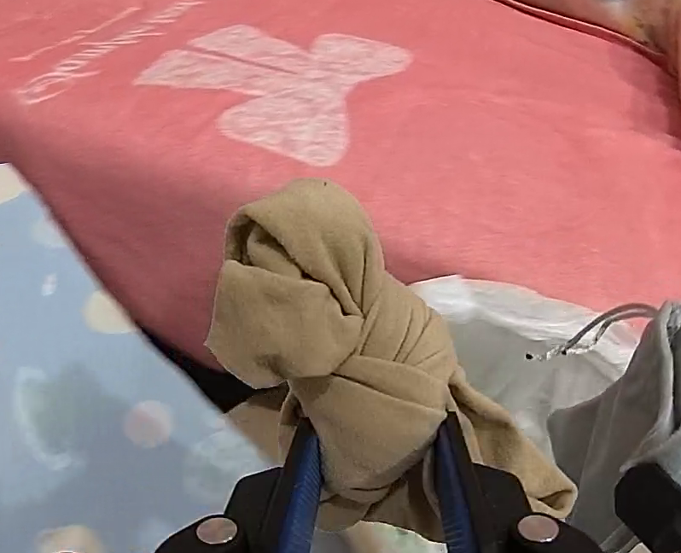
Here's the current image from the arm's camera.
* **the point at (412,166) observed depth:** 16.6 in
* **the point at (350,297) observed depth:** 4.4 in
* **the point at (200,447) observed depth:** 10.8 in
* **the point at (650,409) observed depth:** 5.2 in
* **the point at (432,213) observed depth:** 15.2 in
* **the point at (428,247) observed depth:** 14.5 in
